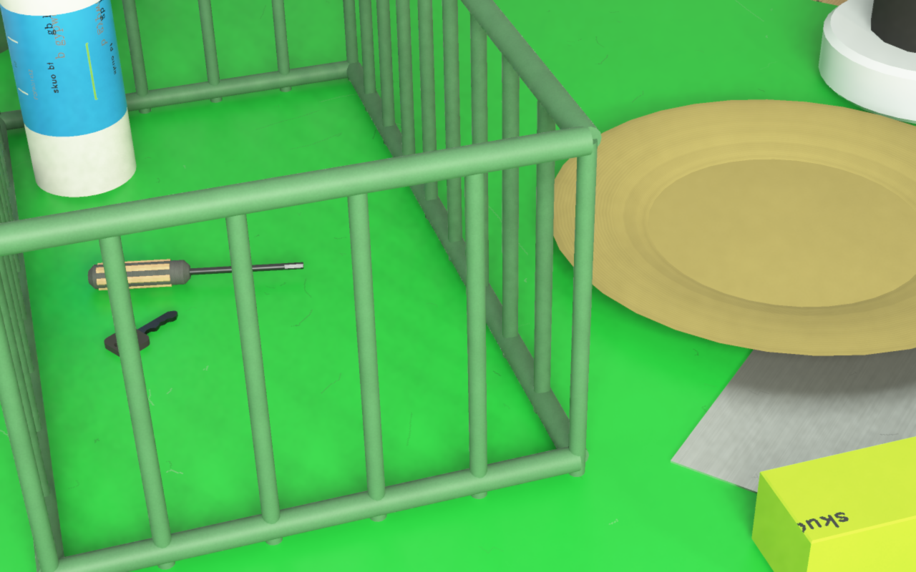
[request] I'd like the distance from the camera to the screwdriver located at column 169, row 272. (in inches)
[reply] roughly 31.7 inches
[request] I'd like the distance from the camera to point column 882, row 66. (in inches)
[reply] roughly 36.9 inches
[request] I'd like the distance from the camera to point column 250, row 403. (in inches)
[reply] roughly 23.9 inches
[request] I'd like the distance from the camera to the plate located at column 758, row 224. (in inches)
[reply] roughly 33.2 inches
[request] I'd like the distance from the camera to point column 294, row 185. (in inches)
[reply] roughly 21.9 inches
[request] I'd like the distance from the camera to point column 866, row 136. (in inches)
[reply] roughly 35.8 inches
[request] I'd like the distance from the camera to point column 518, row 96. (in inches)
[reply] roughly 26.6 inches
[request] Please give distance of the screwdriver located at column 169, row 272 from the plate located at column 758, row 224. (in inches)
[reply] roughly 12.7 inches
